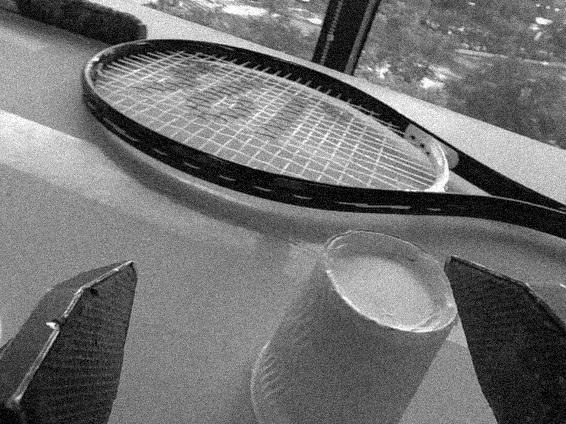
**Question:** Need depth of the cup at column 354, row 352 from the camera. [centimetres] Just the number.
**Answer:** 11.9

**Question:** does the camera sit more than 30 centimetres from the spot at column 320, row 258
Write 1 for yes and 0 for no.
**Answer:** 0

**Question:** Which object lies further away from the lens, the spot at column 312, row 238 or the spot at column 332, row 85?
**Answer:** spot at column 332, row 85

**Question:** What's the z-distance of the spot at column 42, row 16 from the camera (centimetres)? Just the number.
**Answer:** 38.3

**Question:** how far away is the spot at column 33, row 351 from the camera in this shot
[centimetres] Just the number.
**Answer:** 6.0

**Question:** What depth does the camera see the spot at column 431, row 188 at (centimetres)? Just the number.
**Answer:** 28.6

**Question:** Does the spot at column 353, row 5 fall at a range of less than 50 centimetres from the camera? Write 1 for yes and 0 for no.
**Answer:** 0

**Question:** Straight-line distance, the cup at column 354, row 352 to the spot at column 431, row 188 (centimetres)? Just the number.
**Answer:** 19.2

